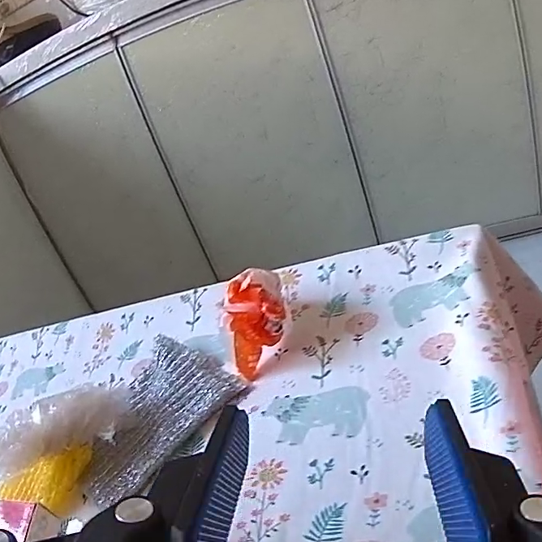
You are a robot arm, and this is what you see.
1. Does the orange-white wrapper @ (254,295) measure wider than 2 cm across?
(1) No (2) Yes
2
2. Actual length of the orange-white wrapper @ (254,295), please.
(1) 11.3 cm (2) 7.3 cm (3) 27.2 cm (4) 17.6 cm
2
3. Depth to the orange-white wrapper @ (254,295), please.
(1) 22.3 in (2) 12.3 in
2
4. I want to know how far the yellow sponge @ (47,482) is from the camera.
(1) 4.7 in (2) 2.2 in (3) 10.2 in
3
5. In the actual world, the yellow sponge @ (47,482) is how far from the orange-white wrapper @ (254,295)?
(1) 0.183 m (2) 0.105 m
1
